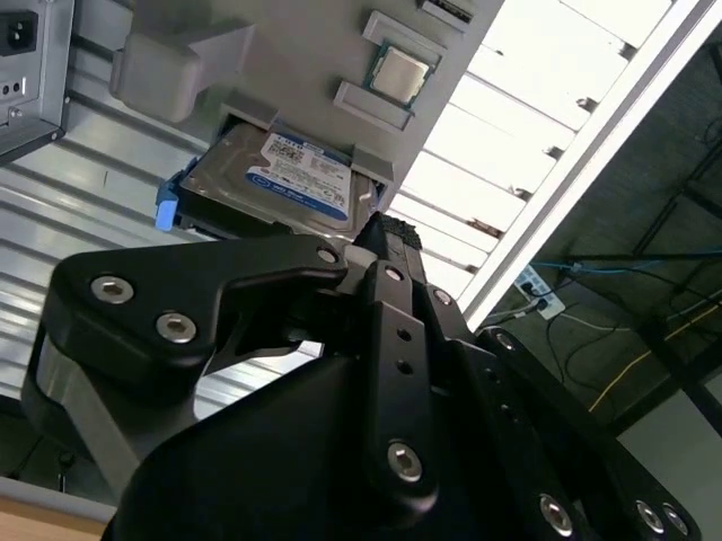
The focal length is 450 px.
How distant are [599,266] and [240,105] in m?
1.30

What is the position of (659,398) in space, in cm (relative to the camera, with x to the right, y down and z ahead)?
(110.4, 47.9, 162.5)

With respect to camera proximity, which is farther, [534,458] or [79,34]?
[79,34]

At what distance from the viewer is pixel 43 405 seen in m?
0.08

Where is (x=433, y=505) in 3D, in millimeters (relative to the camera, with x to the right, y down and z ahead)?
(11, 35, 66)

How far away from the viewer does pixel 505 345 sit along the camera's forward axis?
0.12 meters

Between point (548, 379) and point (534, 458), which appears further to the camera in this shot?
point (548, 379)

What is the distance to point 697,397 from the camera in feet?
3.79

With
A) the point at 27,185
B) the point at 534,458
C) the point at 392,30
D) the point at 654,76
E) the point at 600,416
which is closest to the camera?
the point at 534,458

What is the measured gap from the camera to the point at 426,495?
0.199ft

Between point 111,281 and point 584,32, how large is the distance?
1.129ft

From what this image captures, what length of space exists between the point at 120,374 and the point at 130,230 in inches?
14.37

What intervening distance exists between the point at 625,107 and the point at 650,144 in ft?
3.37

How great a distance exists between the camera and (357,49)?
0.30 metres

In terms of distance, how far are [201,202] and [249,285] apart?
0.422 feet

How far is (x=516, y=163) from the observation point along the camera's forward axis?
0.35m

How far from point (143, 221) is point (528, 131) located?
32.6 centimetres

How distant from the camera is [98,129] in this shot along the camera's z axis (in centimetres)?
34.3

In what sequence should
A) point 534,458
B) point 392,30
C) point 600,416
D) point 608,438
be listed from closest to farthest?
point 534,458, point 608,438, point 392,30, point 600,416

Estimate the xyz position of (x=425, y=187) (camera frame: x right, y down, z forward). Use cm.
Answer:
(5.5, -6.6, 36.6)

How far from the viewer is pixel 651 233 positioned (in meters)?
1.27

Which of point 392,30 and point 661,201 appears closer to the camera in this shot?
point 392,30

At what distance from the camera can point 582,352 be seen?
1550 millimetres
